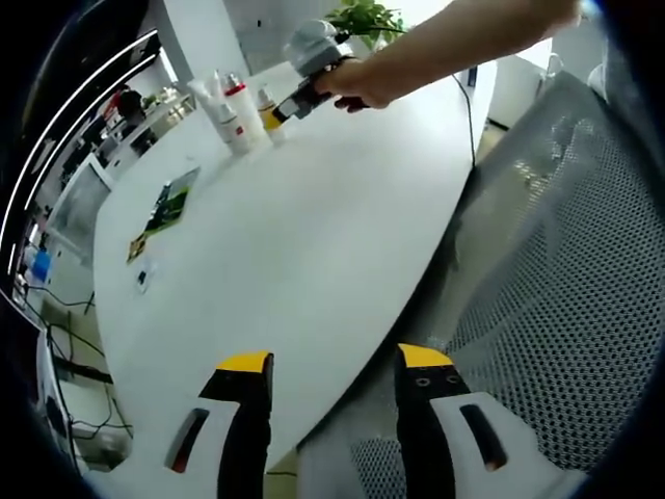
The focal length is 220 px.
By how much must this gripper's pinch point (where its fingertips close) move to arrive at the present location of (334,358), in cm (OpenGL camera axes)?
(0.0, -4.7, -5.6)

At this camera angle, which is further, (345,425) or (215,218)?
(215,218)

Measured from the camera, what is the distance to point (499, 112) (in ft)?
4.800

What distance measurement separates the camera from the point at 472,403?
0.053 metres

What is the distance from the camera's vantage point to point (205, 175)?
36.9 centimetres

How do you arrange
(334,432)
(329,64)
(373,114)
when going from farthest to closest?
(373,114), (329,64), (334,432)

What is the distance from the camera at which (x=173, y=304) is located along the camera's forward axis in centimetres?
23.2

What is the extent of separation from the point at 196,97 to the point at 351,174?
311 millimetres

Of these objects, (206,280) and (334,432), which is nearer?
(334,432)

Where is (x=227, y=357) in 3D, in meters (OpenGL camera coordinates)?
(-0.115, -0.113, -0.191)

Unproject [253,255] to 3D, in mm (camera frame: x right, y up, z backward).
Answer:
(-99, -7, -249)

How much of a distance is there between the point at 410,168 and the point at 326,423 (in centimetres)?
31.7

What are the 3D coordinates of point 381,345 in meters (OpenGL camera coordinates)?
(0.041, -0.087, -0.183)

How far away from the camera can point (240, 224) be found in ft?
0.913

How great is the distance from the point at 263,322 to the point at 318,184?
0.189 meters

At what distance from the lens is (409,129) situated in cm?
33.5

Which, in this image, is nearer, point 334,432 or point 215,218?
point 334,432

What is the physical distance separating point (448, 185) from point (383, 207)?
9.8 centimetres

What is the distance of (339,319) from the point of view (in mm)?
197

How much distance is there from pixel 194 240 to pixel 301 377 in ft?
0.807

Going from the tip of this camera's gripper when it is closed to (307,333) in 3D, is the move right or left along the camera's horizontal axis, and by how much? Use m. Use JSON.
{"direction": "left", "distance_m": 0.025}

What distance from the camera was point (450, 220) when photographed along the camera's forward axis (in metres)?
0.234

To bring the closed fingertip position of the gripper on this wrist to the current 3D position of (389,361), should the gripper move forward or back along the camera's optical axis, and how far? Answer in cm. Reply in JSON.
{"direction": "forward", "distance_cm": 5.1}

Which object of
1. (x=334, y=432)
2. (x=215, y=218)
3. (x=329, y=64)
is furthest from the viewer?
(x=215, y=218)

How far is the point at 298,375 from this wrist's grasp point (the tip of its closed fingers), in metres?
0.088

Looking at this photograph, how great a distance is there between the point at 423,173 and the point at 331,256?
6.79 inches

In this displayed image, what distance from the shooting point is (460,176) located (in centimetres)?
26.3
